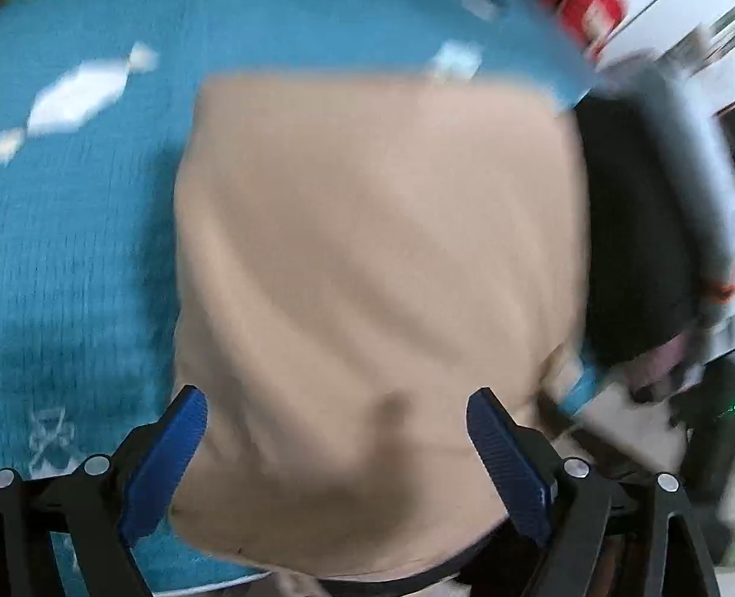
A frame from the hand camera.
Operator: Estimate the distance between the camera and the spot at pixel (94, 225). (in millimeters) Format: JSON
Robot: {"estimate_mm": 181}
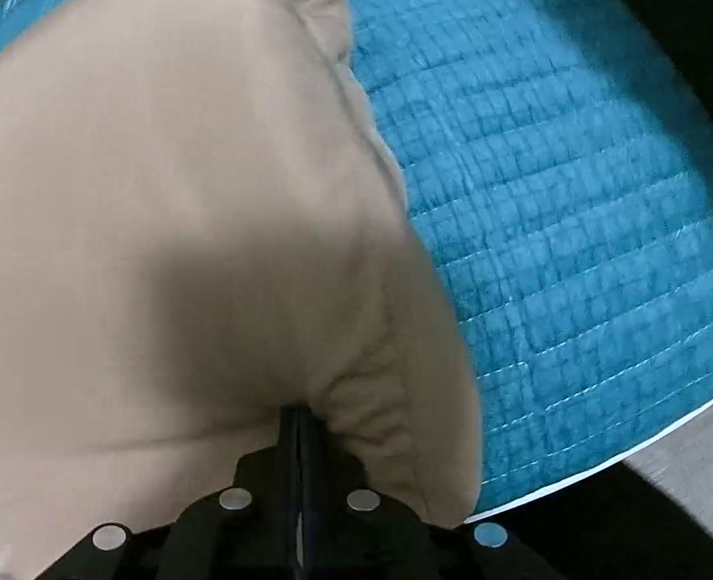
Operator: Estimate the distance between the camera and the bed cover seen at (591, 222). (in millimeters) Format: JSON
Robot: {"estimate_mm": 126}
